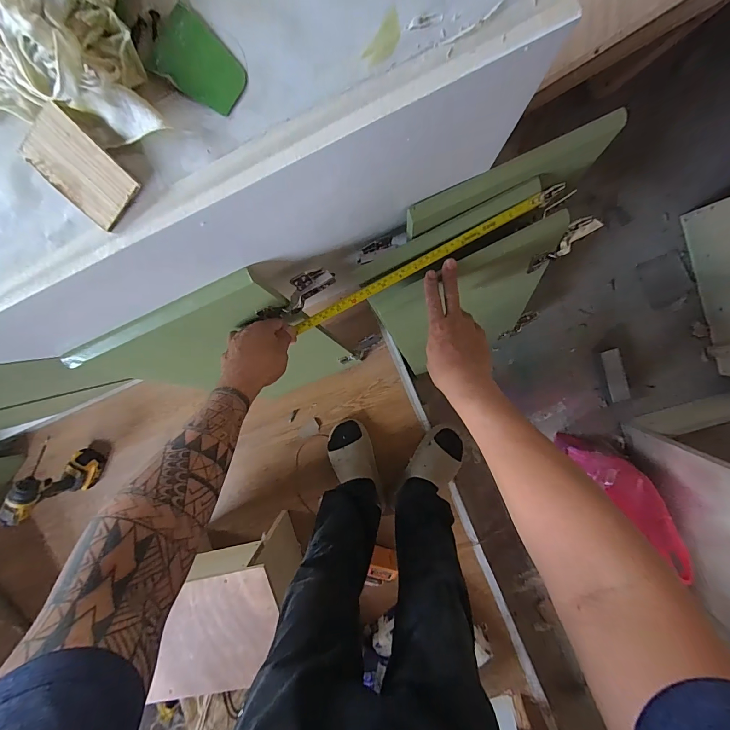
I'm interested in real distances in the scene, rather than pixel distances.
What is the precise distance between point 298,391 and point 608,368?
0.889 m

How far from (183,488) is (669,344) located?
128.6cm

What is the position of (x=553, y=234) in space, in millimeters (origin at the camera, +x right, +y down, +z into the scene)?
(279, -194, 530)

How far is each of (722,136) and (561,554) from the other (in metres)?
1.199

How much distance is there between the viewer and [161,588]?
0.299 metres

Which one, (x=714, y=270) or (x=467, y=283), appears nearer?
(x=467, y=283)

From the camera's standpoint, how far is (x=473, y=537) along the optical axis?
3.460 ft

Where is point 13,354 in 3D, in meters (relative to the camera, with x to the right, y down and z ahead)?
(-0.420, -0.012, 0.428)

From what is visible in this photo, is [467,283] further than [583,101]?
No

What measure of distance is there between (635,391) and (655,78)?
0.809m

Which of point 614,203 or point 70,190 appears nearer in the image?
point 70,190

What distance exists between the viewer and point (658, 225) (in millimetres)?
982

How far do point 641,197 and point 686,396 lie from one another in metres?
0.591

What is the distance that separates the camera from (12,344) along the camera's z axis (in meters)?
0.420

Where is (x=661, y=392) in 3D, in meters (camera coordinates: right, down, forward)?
(0.891, 0.084, 1.077)

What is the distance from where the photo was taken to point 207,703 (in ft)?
3.350

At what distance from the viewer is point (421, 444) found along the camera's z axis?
39.82 inches

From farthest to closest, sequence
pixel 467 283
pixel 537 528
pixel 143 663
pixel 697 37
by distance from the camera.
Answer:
1. pixel 697 37
2. pixel 467 283
3. pixel 537 528
4. pixel 143 663

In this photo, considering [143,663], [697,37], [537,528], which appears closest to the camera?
[143,663]

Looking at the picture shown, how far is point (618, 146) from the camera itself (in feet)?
3.102

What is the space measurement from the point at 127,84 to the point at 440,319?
377 mm

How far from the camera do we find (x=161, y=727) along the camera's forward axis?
1.142 m

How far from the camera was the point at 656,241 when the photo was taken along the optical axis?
98.9 centimetres
